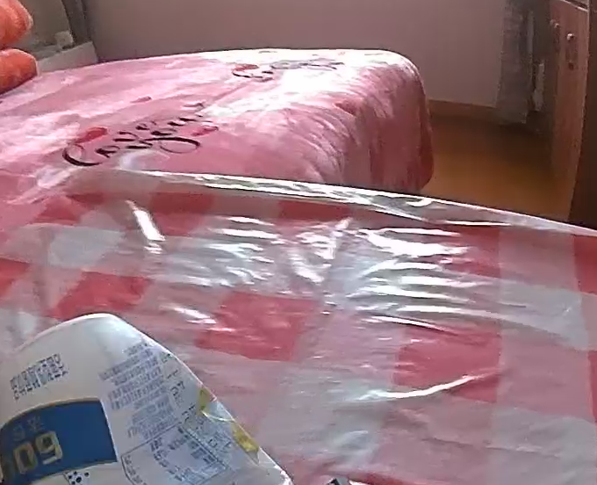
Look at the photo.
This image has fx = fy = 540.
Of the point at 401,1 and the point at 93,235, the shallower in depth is the point at 93,235.
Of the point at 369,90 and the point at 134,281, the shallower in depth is the point at 134,281.
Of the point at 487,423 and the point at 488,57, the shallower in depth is the point at 487,423.
